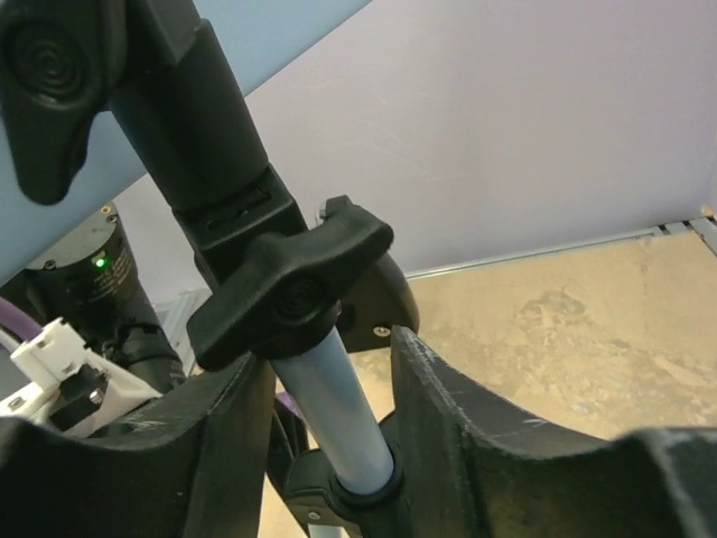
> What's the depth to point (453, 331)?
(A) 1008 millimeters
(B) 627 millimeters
B
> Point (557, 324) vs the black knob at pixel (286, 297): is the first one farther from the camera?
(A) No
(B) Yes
B
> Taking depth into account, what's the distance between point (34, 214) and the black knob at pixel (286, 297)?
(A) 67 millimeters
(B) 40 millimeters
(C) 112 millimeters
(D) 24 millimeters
A
